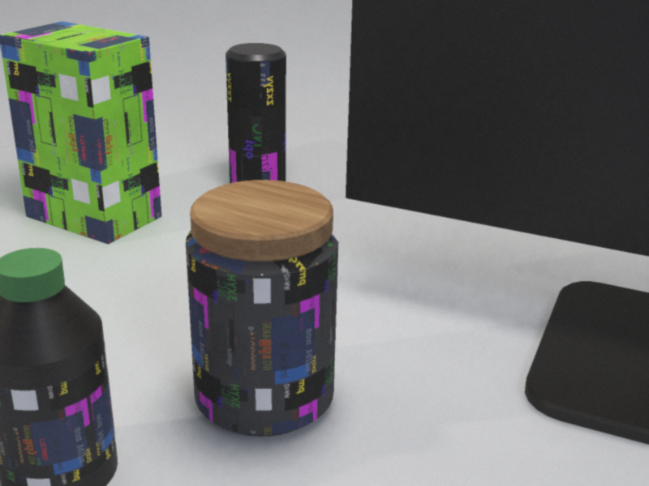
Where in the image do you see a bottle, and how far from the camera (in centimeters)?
(51,379), 39.1 centimeters

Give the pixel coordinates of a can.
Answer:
(256, 112)

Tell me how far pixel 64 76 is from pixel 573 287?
413mm

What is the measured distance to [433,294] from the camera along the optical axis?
626mm

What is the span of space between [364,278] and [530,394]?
0.592 feet

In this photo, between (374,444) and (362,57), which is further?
(362,57)

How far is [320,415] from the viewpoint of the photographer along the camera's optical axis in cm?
48.4

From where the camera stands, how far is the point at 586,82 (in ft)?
1.602

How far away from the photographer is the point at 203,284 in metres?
0.440

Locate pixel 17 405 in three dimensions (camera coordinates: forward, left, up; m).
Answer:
(0.394, 0.144, -0.076)

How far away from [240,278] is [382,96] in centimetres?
18.1

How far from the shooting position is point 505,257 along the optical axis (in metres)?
0.683

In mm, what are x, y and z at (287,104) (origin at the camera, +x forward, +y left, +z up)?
(1045, 46, 173)

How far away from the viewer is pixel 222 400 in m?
0.465

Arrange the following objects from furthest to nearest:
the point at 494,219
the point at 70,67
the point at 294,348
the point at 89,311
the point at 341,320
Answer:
the point at 70,67 > the point at 341,320 > the point at 494,219 > the point at 294,348 > the point at 89,311

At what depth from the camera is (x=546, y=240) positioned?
713 mm

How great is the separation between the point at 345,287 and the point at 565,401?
0.195 metres

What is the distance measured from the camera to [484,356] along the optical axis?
21.80 inches

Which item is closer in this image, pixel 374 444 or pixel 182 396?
pixel 374 444
